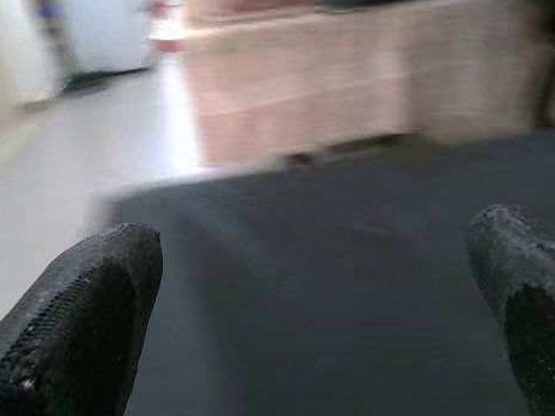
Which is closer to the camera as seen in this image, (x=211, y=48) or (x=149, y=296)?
(x=149, y=296)

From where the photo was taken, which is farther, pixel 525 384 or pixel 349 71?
pixel 349 71

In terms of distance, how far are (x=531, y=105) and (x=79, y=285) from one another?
33.07 inches

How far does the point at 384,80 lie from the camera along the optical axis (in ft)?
2.511

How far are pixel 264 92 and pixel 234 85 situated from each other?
0.047 meters

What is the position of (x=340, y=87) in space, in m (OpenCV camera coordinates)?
(0.100, -0.189, 0.758)

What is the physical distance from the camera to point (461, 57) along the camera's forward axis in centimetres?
77.2

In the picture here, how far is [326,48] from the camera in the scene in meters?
0.732

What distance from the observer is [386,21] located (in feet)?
2.419

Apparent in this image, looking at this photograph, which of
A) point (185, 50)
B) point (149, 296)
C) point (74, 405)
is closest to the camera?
point (74, 405)

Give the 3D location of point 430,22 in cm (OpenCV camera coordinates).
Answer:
(24.0, -29.1, 75.0)

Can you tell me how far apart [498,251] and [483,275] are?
1.0cm

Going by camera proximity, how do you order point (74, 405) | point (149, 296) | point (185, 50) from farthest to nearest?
point (185, 50), point (149, 296), point (74, 405)

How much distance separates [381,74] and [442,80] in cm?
10.4

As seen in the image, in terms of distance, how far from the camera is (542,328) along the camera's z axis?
0.075 m

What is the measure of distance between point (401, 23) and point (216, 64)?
0.293 meters

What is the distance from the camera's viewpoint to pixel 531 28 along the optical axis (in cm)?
77.1

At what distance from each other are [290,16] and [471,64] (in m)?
0.306

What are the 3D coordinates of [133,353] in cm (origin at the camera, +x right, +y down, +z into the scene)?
(-2.5, 2.6, 8.8)

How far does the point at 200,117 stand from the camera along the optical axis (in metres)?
0.754

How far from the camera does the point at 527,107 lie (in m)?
0.787

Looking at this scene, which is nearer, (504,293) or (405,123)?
(504,293)

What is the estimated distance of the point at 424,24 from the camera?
0.749 meters
